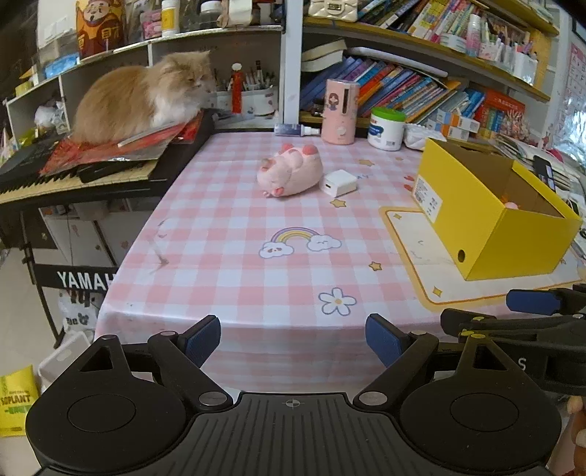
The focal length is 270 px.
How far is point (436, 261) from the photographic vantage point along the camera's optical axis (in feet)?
1.104

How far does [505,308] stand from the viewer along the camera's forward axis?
0.906 ft

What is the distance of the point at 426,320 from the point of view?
267 millimetres

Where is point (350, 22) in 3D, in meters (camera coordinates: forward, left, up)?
(0.501, -0.141, 0.584)

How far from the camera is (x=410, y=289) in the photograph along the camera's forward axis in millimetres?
299

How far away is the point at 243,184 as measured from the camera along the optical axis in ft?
1.515

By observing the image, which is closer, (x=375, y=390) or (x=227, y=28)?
(x=375, y=390)

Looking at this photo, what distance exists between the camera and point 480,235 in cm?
27.9

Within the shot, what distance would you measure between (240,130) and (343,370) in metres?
0.666

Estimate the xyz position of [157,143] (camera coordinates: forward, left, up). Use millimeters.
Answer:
(471, 275, 220)

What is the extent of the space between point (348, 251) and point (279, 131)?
451 mm

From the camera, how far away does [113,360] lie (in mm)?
69

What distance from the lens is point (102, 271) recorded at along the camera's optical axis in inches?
30.81

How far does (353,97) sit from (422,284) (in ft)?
1.575

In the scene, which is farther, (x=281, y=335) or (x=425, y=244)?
(x=425, y=244)

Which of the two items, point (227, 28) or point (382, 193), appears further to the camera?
point (227, 28)

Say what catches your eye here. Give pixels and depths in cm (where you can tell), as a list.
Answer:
- pink humidifier (340, 110): 57.9 cm
- pink plush pig (291, 170): 39.9 cm
- open yellow cardboard box (487, 220): 26.4 cm
- small bottle (296, 129): 65.1 cm
- keyboard (73, 175)
- white charger block (338, 183): 42.7 cm

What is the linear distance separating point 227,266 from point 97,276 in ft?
2.569
